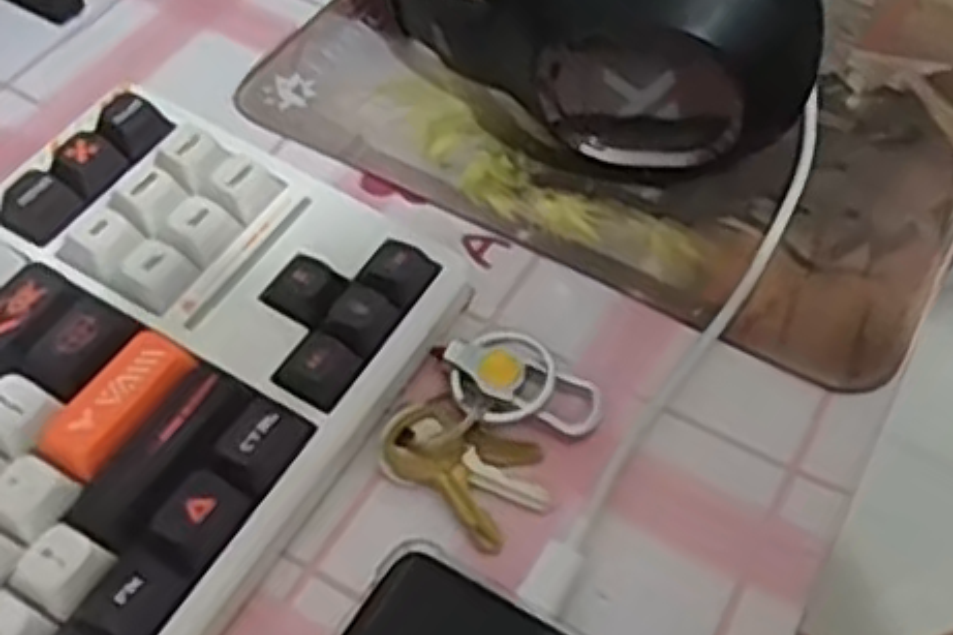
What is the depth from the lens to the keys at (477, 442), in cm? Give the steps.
Edges: (593, 382), (469, 541)
Physical size across the view ≈ 5.7 cm
Apparent size = √((593 − 469)² + (541 − 382)²) = 202 px
Focal length ≈ 1160 px
Depth = focal length × physical size ÷ apparent size = 1160 × 5.7 ÷ 202 = 32.7 cm
